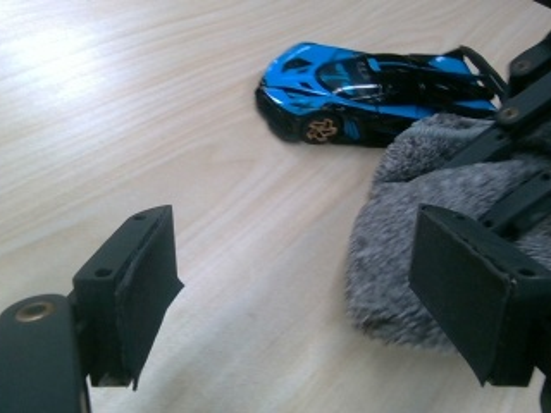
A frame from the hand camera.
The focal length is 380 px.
(1) Along the camera's viewing axis, how much farther is point (538, 54) than point (138, 315)? (in mm)
Solution: Measured from the camera, point (538, 54) sits behind point (138, 315) by 92 mm.
(2) From where the camera sits, does point (410, 179) lie nearer than point (78, 57)?
Solution: yes
(3) From where this photo was taken, how far away is point (324, 307)? (in mm)
Solution: From where the picture was taken, point (324, 307) is about 161 mm away.
(4) point (302, 159) vs point (446, 166), which is further away
Solution: Of point (302, 159) and point (446, 166), the camera is farther from point (302, 159).
(5) how far apart point (78, 57) and point (302, 159)
(in mm)
Solution: The segment joining point (78, 57) and point (302, 159) has a length of 151 mm.
(6) how far is point (410, 179) from point (324, 307) in real life
(in mm)
Solution: The Euclidean distance from point (324, 307) to point (410, 179) measures 72 mm.
(7) Can you measure point (538, 54) to point (138, 315)? (in mm)
Solution: The Euclidean distance from point (538, 54) to point (138, 315) measures 192 mm.
